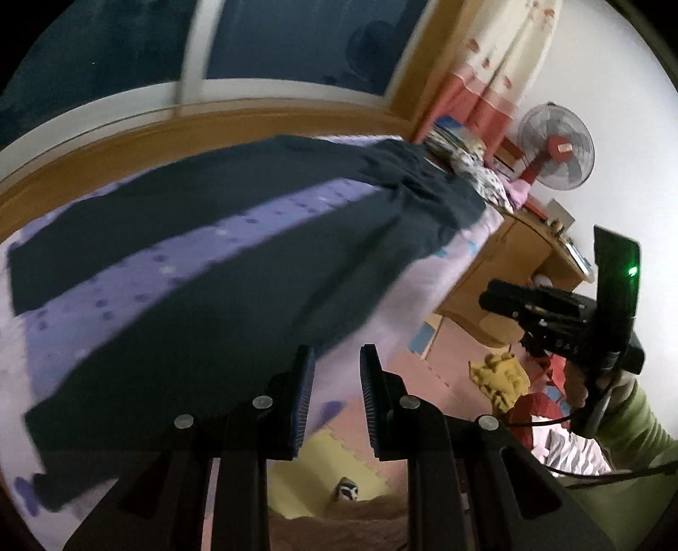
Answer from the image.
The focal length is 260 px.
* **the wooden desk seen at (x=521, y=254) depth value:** 0.959 meters
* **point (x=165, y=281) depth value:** 0.205 meters
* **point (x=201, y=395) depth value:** 0.162 meters
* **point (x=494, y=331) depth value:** 1.316 meters
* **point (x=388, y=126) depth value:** 0.662 meters
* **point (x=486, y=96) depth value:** 0.713 meters
